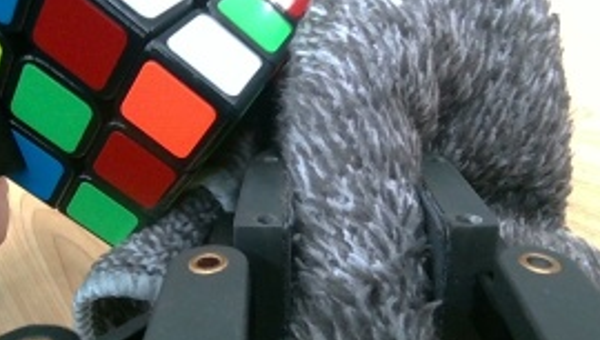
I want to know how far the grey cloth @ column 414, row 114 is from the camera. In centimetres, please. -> Maybe 9.1 centimetres.
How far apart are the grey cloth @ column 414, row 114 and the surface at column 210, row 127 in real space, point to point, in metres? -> Roughly 0.038 metres.
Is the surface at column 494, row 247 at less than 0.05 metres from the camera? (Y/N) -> N.
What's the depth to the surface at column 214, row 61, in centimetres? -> Roughly 8.6 centimetres from the viewpoint.
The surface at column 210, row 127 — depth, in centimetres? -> Somewhere near 8.7 centimetres.
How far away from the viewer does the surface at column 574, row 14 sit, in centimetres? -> That's 31.3 centimetres.
